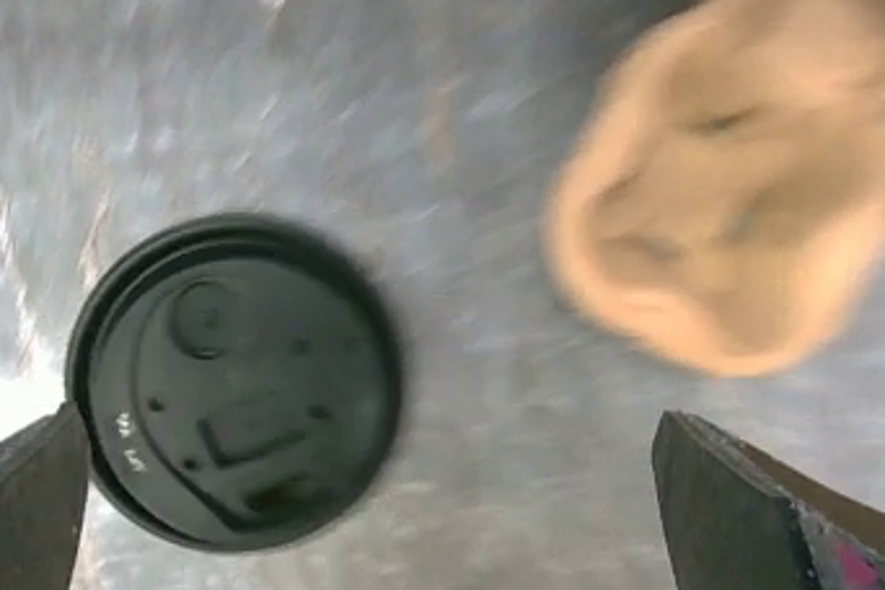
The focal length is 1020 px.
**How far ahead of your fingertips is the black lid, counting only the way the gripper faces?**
0.071 meters

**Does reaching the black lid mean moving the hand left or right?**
left

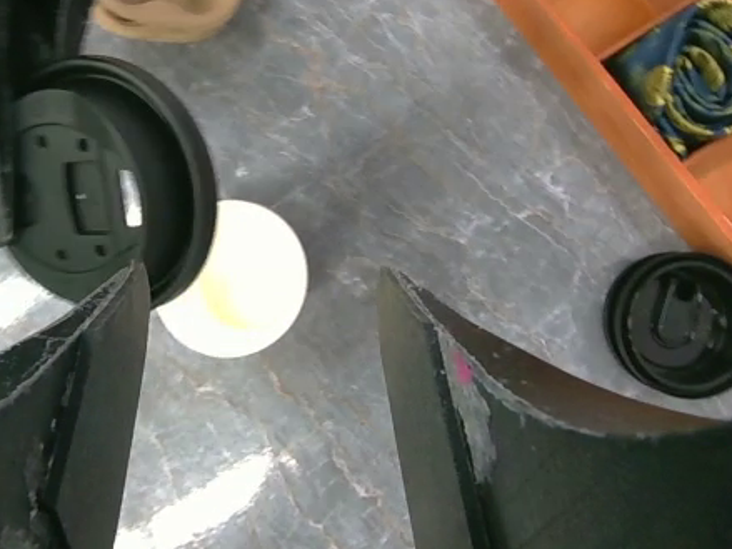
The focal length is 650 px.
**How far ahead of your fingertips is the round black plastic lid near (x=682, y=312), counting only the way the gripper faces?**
0.127 meters

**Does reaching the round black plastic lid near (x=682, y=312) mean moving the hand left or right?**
right

